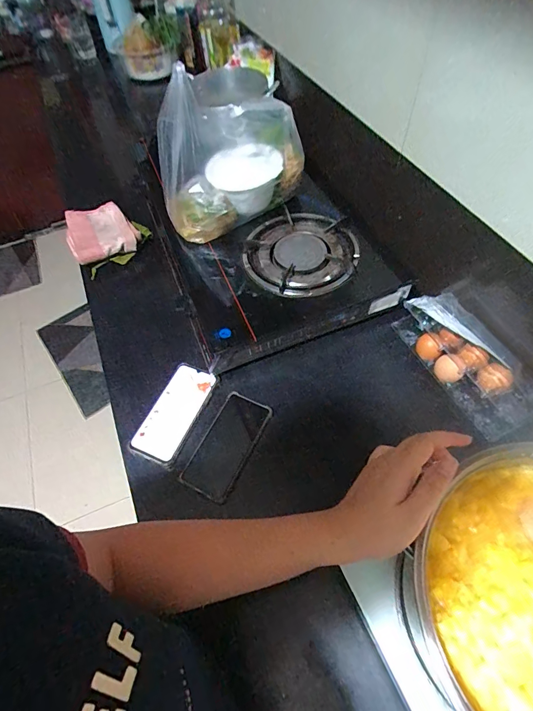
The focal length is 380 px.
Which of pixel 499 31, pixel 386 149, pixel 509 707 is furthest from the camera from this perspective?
pixel 386 149

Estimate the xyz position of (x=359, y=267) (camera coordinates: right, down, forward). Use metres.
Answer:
(0.158, -0.149, 0.643)

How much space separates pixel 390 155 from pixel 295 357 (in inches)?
14.83

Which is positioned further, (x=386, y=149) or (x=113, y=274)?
(x=113, y=274)

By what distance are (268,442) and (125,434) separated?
0.225 meters

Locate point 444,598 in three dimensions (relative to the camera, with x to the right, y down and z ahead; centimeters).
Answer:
(15.4, 21.0, 32.7)

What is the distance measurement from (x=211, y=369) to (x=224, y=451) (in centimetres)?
13.4

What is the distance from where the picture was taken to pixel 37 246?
202.7 cm

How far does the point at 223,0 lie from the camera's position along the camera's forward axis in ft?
3.146

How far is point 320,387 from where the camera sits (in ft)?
2.091

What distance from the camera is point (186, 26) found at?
1.127 metres

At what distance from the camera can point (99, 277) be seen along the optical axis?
826mm

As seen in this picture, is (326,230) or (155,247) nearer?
(326,230)

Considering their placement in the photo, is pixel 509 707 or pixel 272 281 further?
pixel 272 281

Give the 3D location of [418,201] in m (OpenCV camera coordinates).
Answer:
(0.259, -0.262, 0.644)

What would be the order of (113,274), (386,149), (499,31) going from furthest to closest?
(113,274) > (386,149) > (499,31)

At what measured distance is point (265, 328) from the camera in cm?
59.4

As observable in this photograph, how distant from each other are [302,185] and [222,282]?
0.252m

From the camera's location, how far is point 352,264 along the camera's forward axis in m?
0.646

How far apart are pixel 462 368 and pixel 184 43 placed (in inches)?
50.93

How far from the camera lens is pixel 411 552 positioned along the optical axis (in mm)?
325

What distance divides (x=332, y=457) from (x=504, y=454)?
10.45 inches

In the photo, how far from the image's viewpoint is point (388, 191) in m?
0.650
